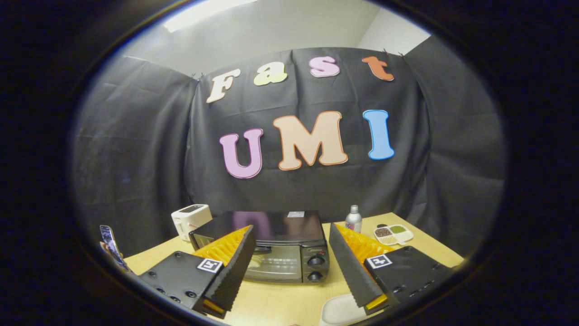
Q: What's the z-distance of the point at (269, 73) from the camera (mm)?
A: 782mm
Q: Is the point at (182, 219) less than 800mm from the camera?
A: Yes
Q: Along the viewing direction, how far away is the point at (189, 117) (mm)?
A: 905mm
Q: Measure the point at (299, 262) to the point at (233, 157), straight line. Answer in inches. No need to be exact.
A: 30in
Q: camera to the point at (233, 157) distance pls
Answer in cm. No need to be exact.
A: 84cm
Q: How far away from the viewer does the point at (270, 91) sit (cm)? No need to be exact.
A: 78cm
